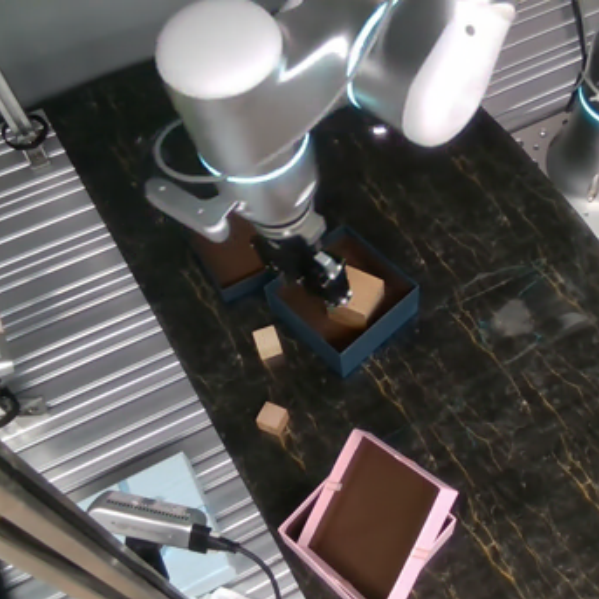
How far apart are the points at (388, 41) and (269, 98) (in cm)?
10.3
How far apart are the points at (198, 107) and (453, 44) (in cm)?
20.0
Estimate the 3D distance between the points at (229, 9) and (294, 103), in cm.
9.6
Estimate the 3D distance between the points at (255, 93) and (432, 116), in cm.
13.7
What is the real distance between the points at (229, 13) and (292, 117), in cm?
11.1
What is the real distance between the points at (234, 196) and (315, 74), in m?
0.15
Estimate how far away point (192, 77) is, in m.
0.58
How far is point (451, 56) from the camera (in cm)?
61.7
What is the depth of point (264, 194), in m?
0.73
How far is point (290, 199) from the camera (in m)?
0.75
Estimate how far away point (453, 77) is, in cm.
62.3
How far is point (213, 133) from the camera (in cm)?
64.2
